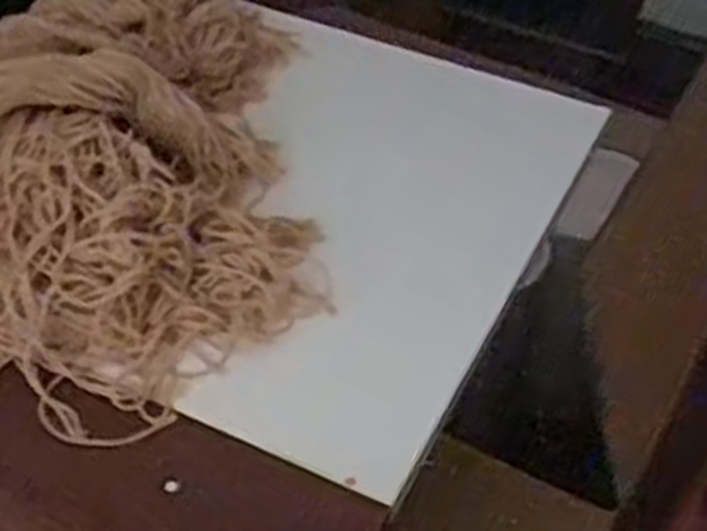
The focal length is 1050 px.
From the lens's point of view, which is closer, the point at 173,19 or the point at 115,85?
the point at 115,85

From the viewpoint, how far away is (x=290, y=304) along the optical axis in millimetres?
535

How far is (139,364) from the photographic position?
1.627ft

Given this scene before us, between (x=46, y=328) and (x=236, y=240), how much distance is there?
0.10 m

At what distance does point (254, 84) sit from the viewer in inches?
26.88

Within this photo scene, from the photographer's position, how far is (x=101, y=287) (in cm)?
48.8

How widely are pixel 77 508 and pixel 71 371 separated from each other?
0.08 metres

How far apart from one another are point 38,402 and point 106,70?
6.86 inches

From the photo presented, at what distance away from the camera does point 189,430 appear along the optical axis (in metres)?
0.48

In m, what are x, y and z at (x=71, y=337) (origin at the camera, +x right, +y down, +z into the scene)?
(-0.133, 0.034, 0.487)

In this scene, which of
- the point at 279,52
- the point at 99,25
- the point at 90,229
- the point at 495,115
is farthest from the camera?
the point at 495,115

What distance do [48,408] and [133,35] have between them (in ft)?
0.81

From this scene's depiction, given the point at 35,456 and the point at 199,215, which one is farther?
the point at 199,215

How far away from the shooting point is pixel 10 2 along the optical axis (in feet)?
2.30

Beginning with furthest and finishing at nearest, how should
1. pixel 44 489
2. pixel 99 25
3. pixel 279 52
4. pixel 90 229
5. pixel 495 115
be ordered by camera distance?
pixel 495 115 > pixel 279 52 > pixel 99 25 > pixel 90 229 > pixel 44 489

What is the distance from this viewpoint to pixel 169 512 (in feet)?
1.45

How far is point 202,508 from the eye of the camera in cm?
44.5

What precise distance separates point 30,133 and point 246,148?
13.1 centimetres

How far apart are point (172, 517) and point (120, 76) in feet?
0.76

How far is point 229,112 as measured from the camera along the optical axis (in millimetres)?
642

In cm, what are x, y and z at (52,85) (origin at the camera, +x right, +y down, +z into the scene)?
(-15.1, -9.0, 52.1)

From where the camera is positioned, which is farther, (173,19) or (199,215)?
(173,19)

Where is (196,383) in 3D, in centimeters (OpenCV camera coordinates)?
(-7.7, 5.7, 50.3)
